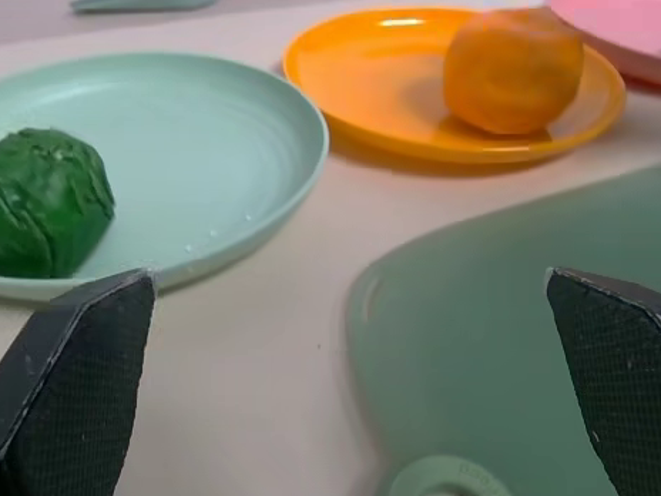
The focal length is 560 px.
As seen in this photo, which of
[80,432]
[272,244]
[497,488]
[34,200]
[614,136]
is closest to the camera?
[80,432]

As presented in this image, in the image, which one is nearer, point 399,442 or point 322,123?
point 399,442

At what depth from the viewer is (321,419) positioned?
170mm

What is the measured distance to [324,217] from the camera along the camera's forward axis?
9.79 inches

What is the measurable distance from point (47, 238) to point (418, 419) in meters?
0.139

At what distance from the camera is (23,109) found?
291 mm

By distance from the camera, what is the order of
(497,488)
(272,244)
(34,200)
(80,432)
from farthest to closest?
1. (272,244)
2. (34,200)
3. (497,488)
4. (80,432)

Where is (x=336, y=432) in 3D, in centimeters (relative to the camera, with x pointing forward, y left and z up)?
(16.6, -0.2, -5.4)

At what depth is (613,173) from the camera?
11.24 inches

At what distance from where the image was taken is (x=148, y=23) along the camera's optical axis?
0.436m

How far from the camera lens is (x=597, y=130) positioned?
287mm

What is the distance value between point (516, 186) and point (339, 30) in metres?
0.177

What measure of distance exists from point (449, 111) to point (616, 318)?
0.837 feet

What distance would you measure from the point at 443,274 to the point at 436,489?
0.292 ft

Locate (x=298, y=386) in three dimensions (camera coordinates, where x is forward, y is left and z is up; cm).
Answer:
(17.8, 1.0, -4.4)

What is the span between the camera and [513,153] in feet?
0.888

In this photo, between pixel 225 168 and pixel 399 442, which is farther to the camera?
pixel 225 168

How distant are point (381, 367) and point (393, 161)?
0.432 ft

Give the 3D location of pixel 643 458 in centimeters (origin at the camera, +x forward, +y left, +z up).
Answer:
(7.7, -4.2, -2.8)

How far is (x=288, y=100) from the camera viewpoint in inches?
11.62

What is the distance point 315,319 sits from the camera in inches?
7.92

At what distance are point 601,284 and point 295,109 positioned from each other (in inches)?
8.82

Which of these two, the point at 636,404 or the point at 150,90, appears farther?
the point at 150,90
